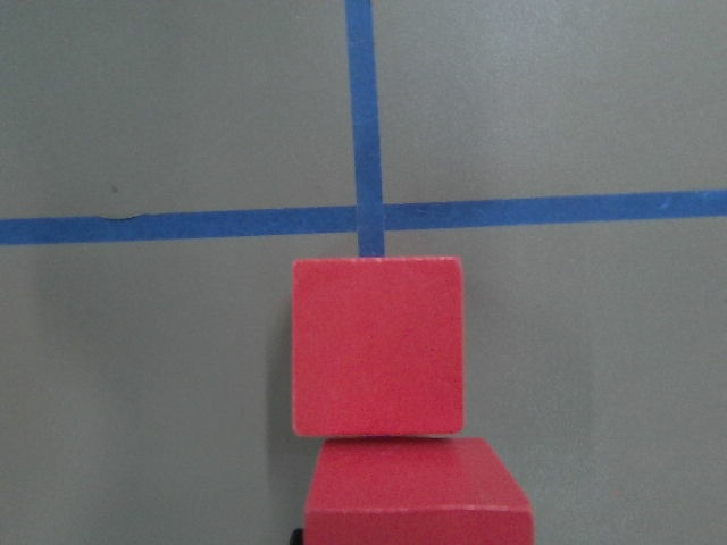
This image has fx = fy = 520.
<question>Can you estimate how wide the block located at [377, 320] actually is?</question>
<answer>4.9cm</answer>
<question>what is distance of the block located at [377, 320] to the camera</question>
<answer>15.3cm</answer>
